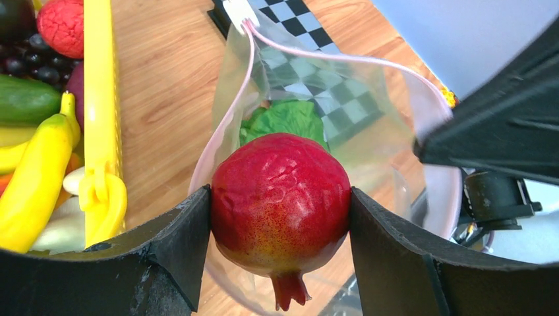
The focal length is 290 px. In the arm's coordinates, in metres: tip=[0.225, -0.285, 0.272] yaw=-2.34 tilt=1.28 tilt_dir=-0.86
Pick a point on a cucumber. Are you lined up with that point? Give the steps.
Cucumber: pixel (29, 99)
Where the gripper would land if lowered straight down: (282, 193)
Error right in the picture ≈ -0.229 m
Error up in the picture ≈ 0.133 m
Picture right, in the arm's axes = (cos(yaw), sin(yaw)) = (cos(-2.34), sin(-2.34)) = (-0.696, -0.718)
Picture up, in the arm's axes = (-sin(yaw), cos(yaw)) = (0.718, -0.696)
Move = error right * picture right + error up * picture up = -0.229 * (-0.696, -0.718) + 0.133 * (0.718, -0.696) = (0.255, 0.072) m
Target = tip + move = (0.225, -0.285) + (0.255, 0.072) = (0.480, -0.213) m
Distance to move = sqrt(0.255^2 + 0.072^2) = 0.265 m
Lined up (within 0.02 m)? 0.265 >= 0.02, so no
